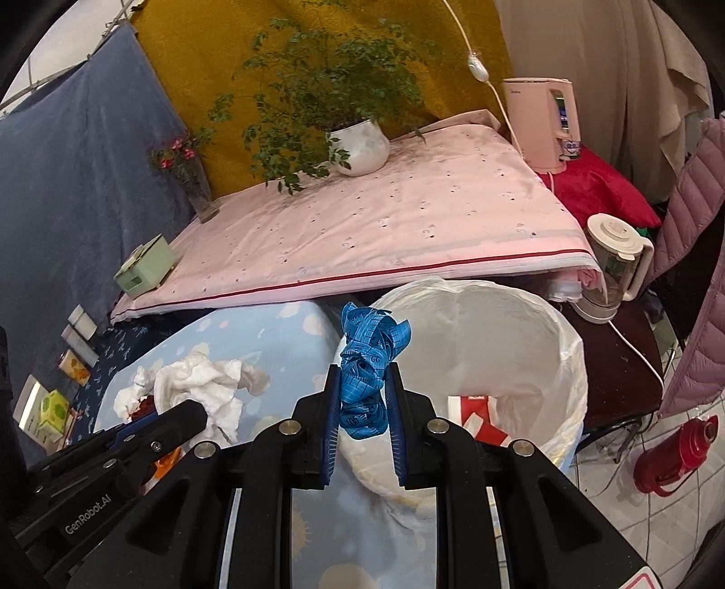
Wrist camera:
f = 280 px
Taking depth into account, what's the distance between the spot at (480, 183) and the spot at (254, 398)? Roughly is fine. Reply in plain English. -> My estimate is 51 centimeters.
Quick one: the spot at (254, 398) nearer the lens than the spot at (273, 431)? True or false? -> false
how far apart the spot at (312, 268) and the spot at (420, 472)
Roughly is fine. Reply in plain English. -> Just about 36 centimeters.
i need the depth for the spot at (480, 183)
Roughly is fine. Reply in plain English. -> Roughly 45 centimeters from the viewpoint.
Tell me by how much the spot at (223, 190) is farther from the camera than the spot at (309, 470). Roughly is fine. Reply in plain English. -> That's about 104 centimeters.
